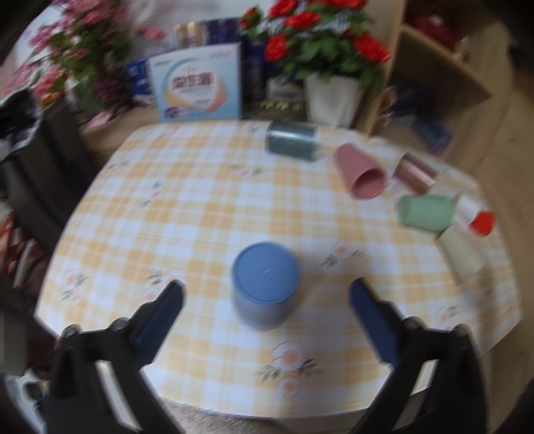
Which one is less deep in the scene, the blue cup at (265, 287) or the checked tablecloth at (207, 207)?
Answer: The blue cup.
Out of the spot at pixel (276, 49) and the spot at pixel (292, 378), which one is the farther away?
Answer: The spot at pixel (276, 49).
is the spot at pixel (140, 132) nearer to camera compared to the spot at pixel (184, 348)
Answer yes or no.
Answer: No.
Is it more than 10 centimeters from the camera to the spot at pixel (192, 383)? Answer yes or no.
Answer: Yes.
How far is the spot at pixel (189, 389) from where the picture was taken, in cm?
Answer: 15.9 centimeters.
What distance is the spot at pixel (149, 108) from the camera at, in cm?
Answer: 63.4 centimeters.
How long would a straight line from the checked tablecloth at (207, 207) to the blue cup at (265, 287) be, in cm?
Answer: 20.1 centimeters.
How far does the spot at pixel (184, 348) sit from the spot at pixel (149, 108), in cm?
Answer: 83.5 centimeters.
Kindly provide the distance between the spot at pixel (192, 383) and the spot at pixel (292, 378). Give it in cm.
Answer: 11.0 centimeters.
